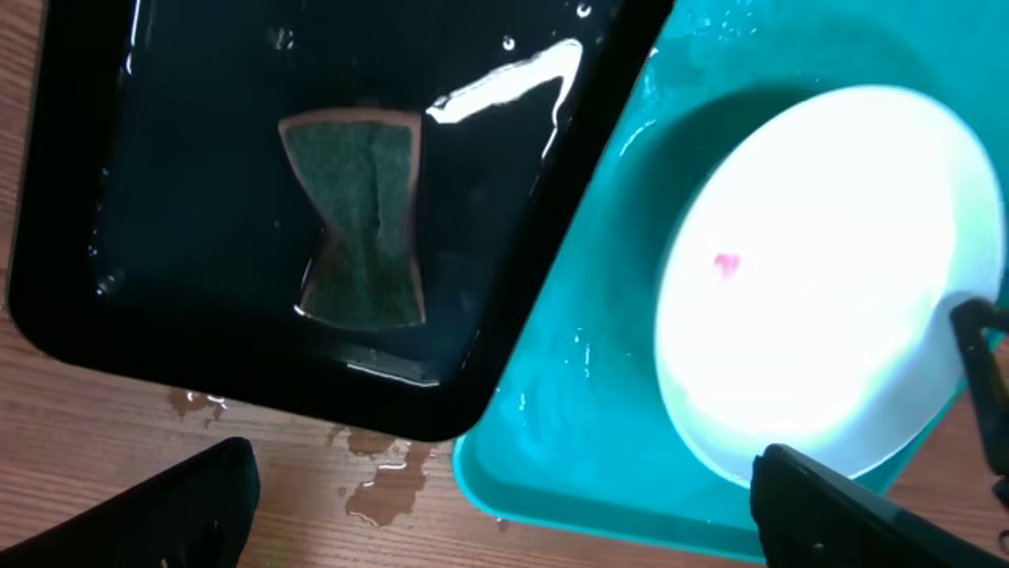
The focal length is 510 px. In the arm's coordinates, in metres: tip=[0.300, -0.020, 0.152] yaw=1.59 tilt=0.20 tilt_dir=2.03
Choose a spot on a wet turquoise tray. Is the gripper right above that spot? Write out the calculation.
Wet turquoise tray: pixel (576, 463)
Spot straight below the gripper: (443, 237)
Offset right in the image ≈ 0.074 m
Offset up in the image ≈ -0.143 m
Image right, in the arm's axes = (cos(yaw), sin(yaw)) = (cos(1.59), sin(1.59)) = (-0.019, 1.000)
Image up, in the arm's axes = (-sin(yaw), cos(yaw)) = (-1.000, -0.019)
Move = offset right × image right + offset up × image up = 0.074 × (-0.019, 1.000) + (-0.143) × (-1.000, -0.019) = (0.142, 0.077) m
Target = tip + move = (0.300, -0.020) + (0.142, 0.077) = (0.442, 0.057) m
Length of the move = √(0.142² + 0.077²) = 0.162 m
Lined up (within 0.02 m)? 0.162 ≥ 0.02, so no
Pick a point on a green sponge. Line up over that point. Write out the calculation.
Green sponge: pixel (352, 147)
Spot straight below the gripper: (443, 237)
Offset right in the image ≈ -0.035 m
Offset up in the image ≈ 0.044 m
Image right, in the arm's axes = (cos(yaw), sin(yaw)) = (cos(1.59), sin(1.59)) = (-0.019, 1.000)
Image up, in the arm's axes = (-sin(yaw), cos(yaw)) = (-1.000, -0.019)
Move = offset right × image right + offset up × image up = -0.035 × (-0.019, 1.000) + 0.044 × (-1.000, -0.019) = (-0.043, -0.036) m
Target = tip + move = (0.300, -0.020) + (-0.043, -0.036) = (0.257, -0.056) m
Length of the move = √((-0.043)² + (-0.036)²) = 0.056 m
Already lined up (within 0.02 m)? 0.056 ≥ 0.02, so no
